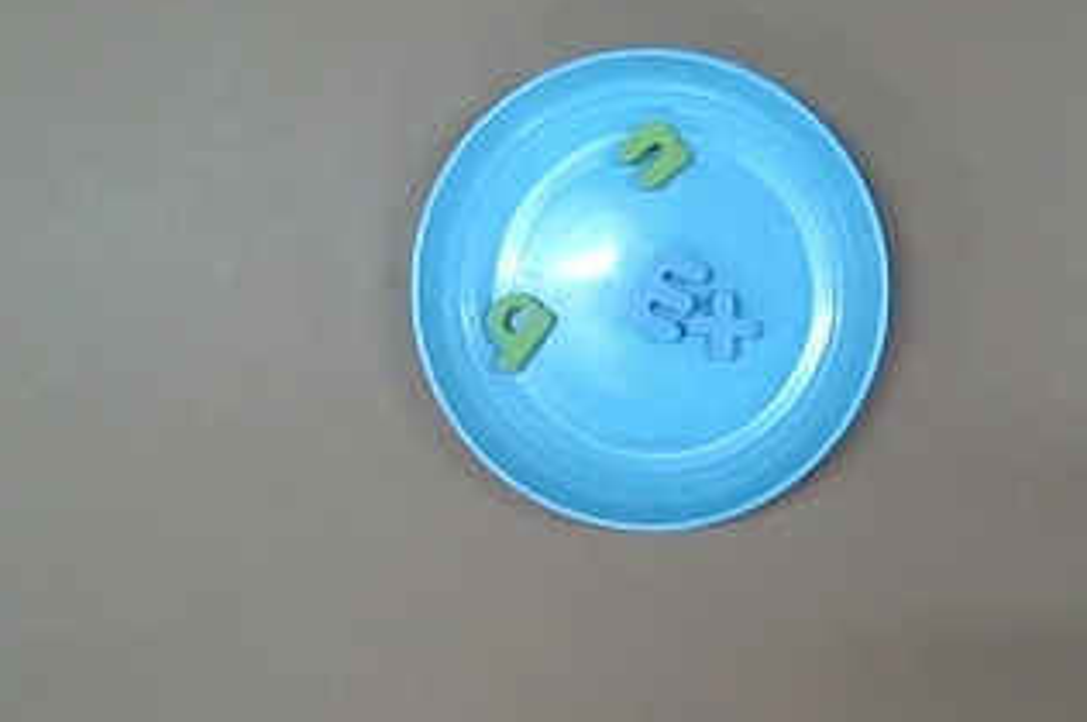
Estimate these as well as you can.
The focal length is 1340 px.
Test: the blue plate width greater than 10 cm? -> Yep
